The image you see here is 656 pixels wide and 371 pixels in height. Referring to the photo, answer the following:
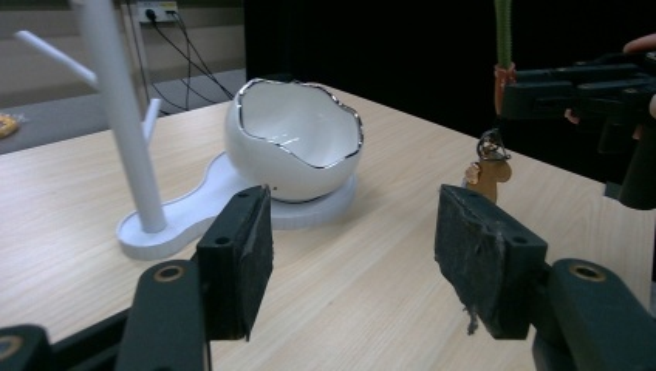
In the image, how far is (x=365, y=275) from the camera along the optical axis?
0.283 meters

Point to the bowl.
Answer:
[297, 147]

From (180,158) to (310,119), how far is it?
17.5 cm

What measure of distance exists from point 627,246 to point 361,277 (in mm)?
290

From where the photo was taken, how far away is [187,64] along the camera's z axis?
5.507 ft

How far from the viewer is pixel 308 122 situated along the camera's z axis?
0.378 m

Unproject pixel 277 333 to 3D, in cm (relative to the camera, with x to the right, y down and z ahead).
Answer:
(-3.5, 10.3, 23.3)

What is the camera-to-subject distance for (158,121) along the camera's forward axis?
19.94 inches

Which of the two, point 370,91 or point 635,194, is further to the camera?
point 370,91

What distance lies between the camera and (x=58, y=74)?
4.294 feet

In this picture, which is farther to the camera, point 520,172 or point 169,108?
point 169,108

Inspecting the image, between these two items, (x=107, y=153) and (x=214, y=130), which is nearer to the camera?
(x=107, y=153)

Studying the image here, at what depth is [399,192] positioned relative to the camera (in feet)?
1.295

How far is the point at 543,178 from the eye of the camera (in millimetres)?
455

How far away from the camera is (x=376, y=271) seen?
28.9 cm

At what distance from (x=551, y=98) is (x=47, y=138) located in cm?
218.0

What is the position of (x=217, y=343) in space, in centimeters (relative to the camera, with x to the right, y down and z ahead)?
(-7.4, 10.5, 22.2)

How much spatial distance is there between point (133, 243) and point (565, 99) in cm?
33.8

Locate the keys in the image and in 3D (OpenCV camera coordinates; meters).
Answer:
(488,166), at (0.126, -0.015, 0.264)
